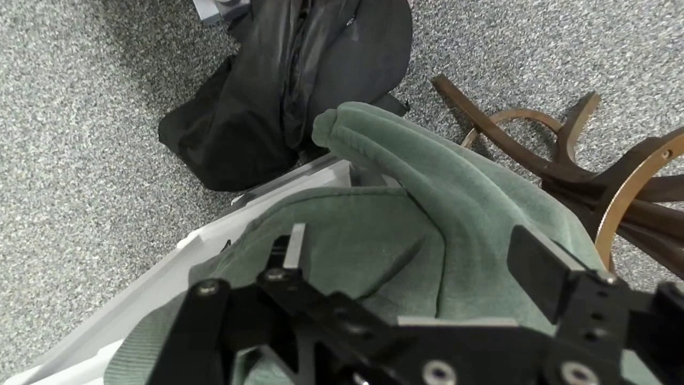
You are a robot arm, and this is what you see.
the point at x=608, y=129 distance to camera: 89 cm
the point at x=285, y=61 distance to camera: 68 cm
the point at x=88, y=108 distance to camera: 91 cm
the point at x=231, y=90 distance to camera: 68 cm
the point at x=123, y=177 distance to camera: 95 cm
